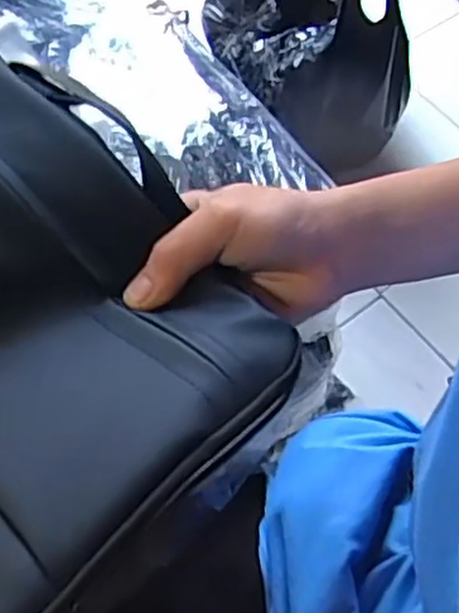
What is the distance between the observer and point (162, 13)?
28.15 inches

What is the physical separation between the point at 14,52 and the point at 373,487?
45.6cm

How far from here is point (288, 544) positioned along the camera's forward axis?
0.457 m

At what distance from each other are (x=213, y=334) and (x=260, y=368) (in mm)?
25

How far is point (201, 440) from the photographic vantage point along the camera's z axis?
11.47 inches

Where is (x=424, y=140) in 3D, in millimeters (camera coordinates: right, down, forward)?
(407, -347, 1523)

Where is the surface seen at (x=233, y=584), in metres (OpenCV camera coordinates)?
(0.002, 0.167, 0.478)

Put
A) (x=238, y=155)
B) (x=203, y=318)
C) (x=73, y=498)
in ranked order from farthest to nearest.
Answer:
1. (x=238, y=155)
2. (x=203, y=318)
3. (x=73, y=498)

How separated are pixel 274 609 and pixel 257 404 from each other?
211 millimetres

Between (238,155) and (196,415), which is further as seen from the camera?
(238,155)

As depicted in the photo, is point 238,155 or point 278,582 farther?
point 238,155

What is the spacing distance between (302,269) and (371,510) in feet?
0.532

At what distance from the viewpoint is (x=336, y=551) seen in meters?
0.433

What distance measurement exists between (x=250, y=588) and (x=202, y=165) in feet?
1.008

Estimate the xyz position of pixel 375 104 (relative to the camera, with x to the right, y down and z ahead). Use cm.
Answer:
(25.7, -35.7, 127.9)

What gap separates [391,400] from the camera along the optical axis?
121.3cm

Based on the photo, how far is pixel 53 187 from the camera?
1.120 feet

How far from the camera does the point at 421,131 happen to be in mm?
1515

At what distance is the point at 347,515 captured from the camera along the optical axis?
440 mm

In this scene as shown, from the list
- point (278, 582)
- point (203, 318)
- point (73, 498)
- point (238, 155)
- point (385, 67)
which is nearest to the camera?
point (73, 498)

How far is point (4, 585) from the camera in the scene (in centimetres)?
26.6

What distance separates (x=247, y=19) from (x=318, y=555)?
1.066 meters

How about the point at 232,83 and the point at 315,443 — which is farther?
the point at 232,83
